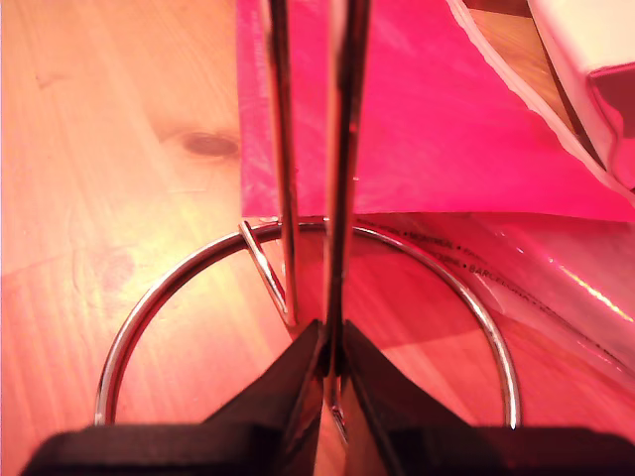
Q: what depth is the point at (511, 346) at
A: 16.0 centimeters
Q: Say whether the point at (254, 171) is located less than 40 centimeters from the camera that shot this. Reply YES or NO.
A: YES
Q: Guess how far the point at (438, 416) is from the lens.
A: 8.0 centimeters
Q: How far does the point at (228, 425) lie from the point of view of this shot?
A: 5.8 centimeters
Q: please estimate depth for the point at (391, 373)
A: 9.7 centimeters
